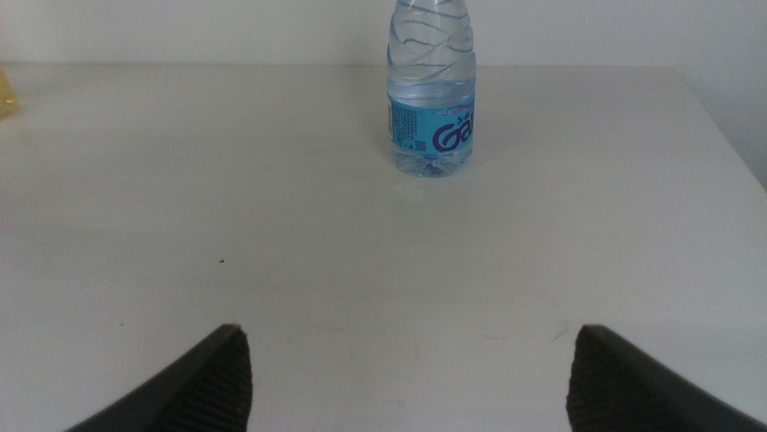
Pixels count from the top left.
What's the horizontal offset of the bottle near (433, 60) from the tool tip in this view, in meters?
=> Best guess: 0.027 m right.
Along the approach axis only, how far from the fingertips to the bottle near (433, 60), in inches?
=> Around 11.6 in to go.
